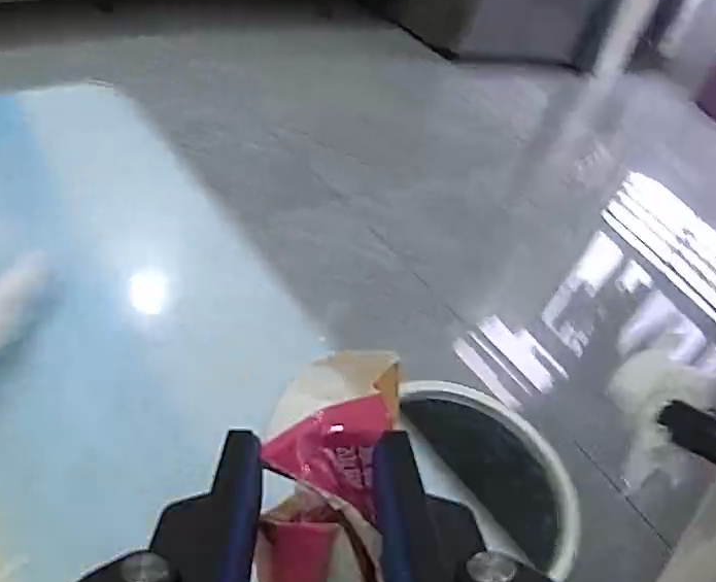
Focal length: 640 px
### distance from camera to the table at pixel 81,332 (cm)?
about 29.6 cm

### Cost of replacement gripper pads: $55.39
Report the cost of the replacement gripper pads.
The replacement gripper pads cost $55.39.

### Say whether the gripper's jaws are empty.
No, the gripper is holding a crumpled wrapper.

### Depth order question: does pixel 501,12 come after pixel 136,453 going away from the camera?
yes

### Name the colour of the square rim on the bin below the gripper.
The rim is round, not square.

### camera to pixel 524,362 distance pls
In cm, please.
about 110.4 cm

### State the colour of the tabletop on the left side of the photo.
The tabletop is light blue.

